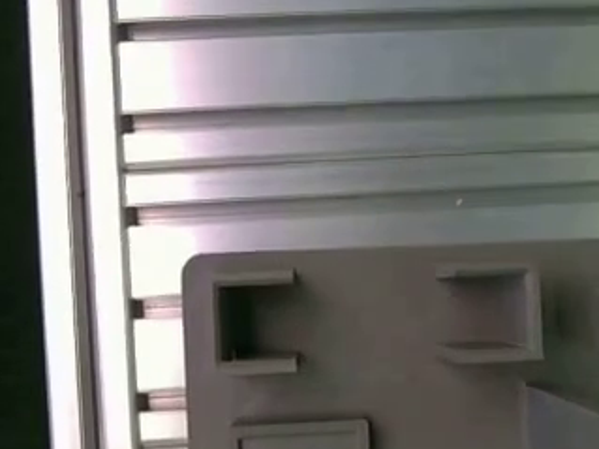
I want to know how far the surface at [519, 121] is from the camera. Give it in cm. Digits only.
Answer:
32.9
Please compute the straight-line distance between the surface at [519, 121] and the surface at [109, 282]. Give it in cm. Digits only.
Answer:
19.3
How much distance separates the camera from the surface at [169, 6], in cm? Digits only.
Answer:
33.3
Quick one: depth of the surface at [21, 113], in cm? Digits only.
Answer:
120.0
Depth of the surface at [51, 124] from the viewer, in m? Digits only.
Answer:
0.329
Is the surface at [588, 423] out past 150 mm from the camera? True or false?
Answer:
true
